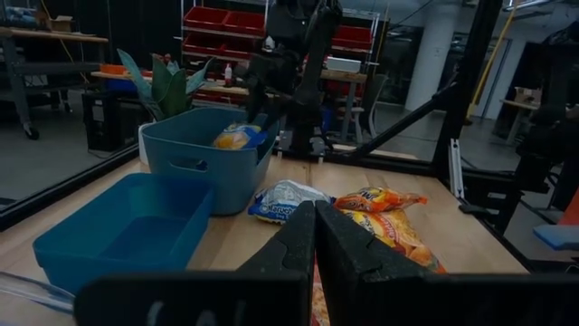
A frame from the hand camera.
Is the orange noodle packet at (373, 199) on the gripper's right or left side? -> Right
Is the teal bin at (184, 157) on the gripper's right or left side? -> Left
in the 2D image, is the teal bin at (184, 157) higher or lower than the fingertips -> Higher
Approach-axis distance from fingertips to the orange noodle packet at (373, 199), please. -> 33.3 cm
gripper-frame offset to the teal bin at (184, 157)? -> Left 16.6 cm, down 7.7 cm, forward 30.3 cm
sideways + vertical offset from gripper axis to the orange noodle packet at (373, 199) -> Right 12.1 cm, down 16.0 cm
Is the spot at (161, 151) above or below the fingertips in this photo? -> Above
